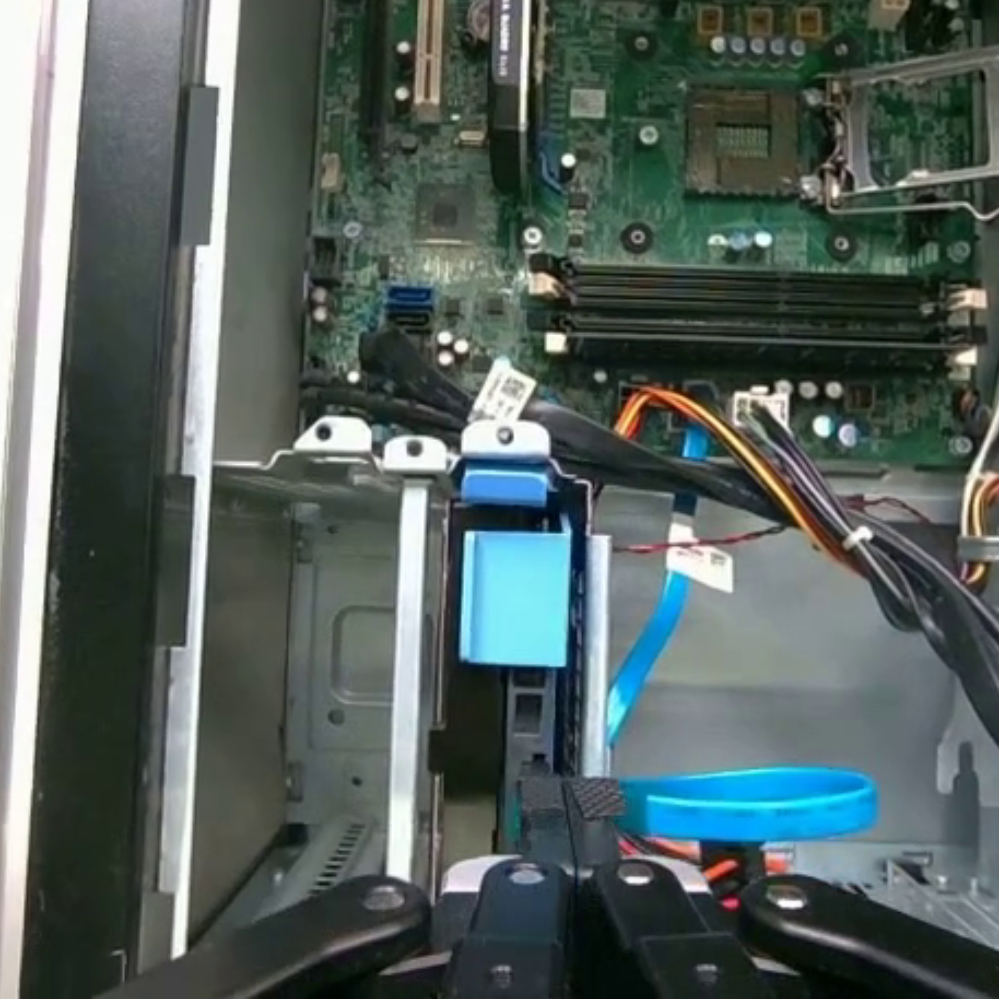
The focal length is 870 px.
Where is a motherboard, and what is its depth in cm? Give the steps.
Location: (580, 145)
Endpoints: (313, 207), (960, 207)
Span in the image = 960 - 313 = 647 px
True span ≈ 23.0 cm
Depth = focal length * true span / span in the image = 870 * 23.0 / 647 = 30.9 cm
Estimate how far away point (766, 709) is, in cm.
32.4
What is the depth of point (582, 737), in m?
0.179
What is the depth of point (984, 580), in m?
0.283
